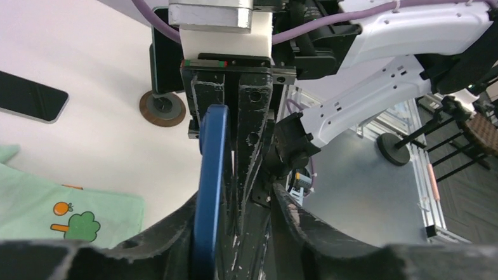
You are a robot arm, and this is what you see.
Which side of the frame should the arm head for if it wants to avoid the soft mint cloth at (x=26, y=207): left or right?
right
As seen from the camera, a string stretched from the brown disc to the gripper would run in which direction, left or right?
right
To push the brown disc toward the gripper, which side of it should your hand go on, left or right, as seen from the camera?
left
